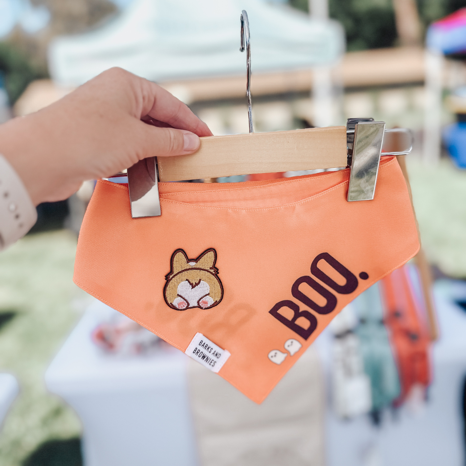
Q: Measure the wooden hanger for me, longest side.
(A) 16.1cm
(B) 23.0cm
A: B
